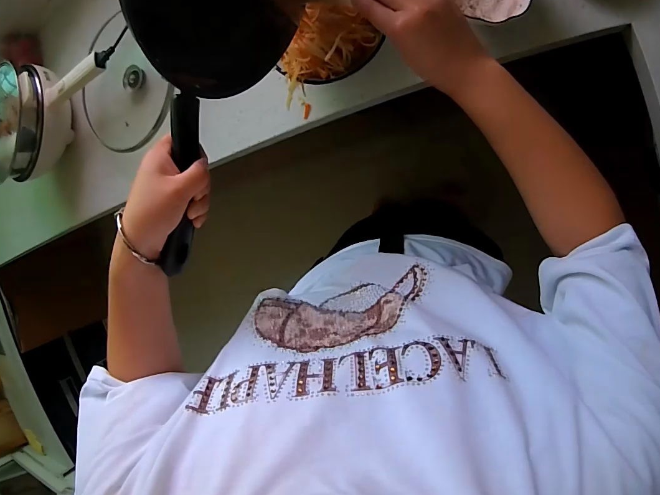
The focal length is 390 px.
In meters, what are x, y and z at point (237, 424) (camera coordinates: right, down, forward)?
(-0.060, 0.121, 0.236)

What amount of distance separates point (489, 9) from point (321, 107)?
0.278 metres

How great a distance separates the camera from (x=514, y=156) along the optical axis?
28.1 centimetres

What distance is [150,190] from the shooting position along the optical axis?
282 millimetres

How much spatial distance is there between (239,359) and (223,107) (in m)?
0.426

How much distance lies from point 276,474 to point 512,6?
532 millimetres

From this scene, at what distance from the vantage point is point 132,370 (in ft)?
1.089

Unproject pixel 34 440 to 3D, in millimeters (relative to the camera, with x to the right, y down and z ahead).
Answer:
(-1685, 1215, 1552)

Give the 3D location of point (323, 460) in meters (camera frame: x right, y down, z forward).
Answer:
(-0.002, 0.125, 0.201)

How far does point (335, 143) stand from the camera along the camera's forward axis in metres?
1.324

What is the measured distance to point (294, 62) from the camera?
45.4 cm

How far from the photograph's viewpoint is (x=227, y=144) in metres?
0.583

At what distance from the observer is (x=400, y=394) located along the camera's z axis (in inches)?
9.08

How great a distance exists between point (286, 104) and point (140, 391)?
431 millimetres

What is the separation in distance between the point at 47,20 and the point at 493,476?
4.087ft

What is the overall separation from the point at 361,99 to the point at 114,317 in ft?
1.365

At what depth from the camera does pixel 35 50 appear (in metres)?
0.738

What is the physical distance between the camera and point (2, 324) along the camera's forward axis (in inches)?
50.75
